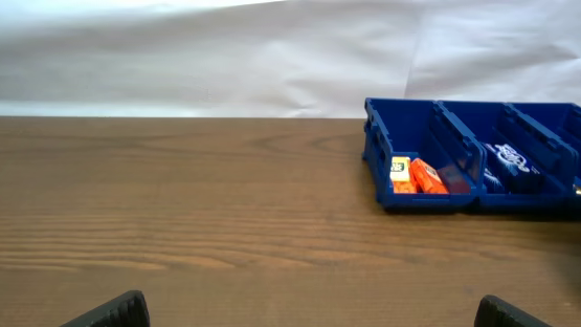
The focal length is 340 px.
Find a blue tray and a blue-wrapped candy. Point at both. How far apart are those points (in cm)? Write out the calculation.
Blue tray: at (436, 131), depth ≈ 44.5 cm
Blue-wrapped candy: at (515, 171), depth ≈ 38.2 cm
Difference across the image ≈ 8.7 cm
Depth difference = 44.5 - 38.2 = 6.3 cm
Total distance = sqrt(difference across the image^2 + depth difference^2) = sqrt(8.7^2 + 6.3^2) = 10.7 cm
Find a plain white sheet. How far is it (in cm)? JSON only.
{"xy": [121, 58], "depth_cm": 55.1}
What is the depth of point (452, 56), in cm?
55.6
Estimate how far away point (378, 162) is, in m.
0.40
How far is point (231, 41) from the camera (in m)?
0.54
